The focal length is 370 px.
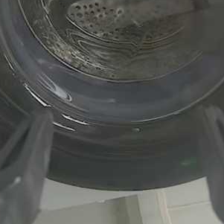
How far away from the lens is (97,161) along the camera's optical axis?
0.516m

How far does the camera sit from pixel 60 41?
493 millimetres

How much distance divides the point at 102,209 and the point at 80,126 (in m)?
1.238

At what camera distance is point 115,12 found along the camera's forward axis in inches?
18.26

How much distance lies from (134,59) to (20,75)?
0.499 feet

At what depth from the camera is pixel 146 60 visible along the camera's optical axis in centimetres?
49.7

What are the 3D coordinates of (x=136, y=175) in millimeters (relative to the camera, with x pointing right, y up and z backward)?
(34, -90, -522)

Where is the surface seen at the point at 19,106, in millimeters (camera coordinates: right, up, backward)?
(-120, 8, -479)

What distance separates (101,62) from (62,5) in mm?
94

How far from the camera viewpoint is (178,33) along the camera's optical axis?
466 millimetres

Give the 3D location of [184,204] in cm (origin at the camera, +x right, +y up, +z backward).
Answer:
(39.5, -50.5, -199.8)

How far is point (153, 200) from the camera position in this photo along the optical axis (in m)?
2.035

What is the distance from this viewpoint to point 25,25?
477 millimetres

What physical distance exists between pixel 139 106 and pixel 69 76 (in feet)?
0.354

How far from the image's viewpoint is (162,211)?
6.630 feet

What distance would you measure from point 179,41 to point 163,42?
20 mm

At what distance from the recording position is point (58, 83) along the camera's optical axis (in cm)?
51.7
